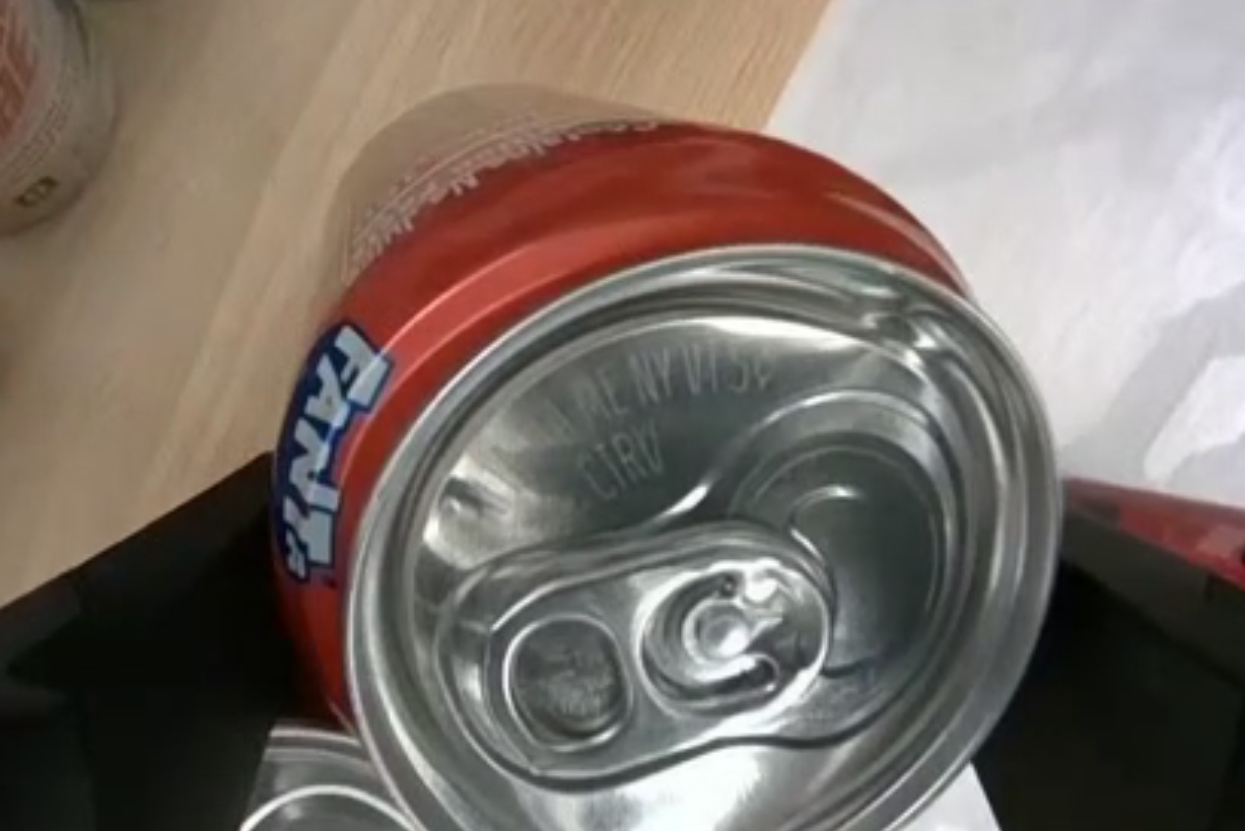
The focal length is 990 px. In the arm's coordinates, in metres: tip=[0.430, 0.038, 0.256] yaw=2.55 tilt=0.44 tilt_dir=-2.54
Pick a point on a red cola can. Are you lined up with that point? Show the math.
Red cola can: at (665, 509)
Where the gripper would land: (587, 491)
Offset right in the picture ≈ -0.004 m
Offset up in the picture ≈ 0.003 m
Picture right, in the arm's axes = (cos(yaw), sin(yaw)) = (cos(2.55), sin(2.55)) = (-0.830, 0.558)
Picture up, in the arm's axes = (-sin(yaw), cos(yaw)) = (-0.558, -0.830)
Move = offset right × picture right + offset up × picture up = -0.004 × (-0.830, 0.558) + 0.003 × (-0.558, -0.830) = (0.002, -0.005) m
New position = tip + move = (0.430, 0.038) + (0.002, -0.005) = (0.432, 0.033) m
Length of the move = √(0.002² + (-0.005)²) = 0.005 m
Lined up (within 0.02 m)? 0.005 < 0.02, so yes
